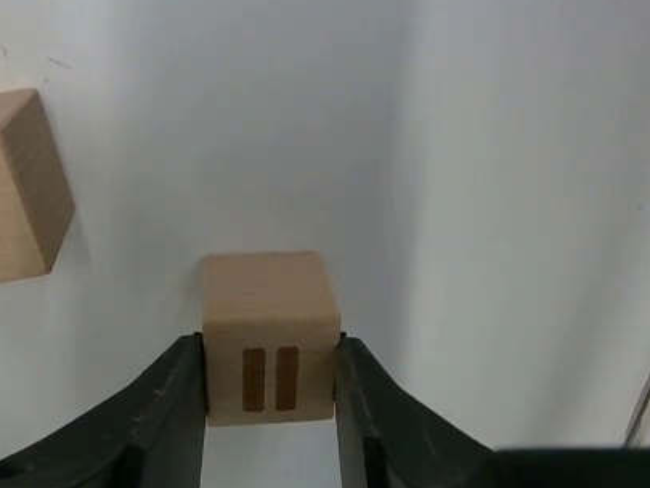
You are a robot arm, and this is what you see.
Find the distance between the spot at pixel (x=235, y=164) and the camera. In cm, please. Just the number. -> 14.5
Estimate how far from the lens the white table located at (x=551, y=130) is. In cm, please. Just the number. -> 15.5
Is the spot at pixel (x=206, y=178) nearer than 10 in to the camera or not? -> Yes
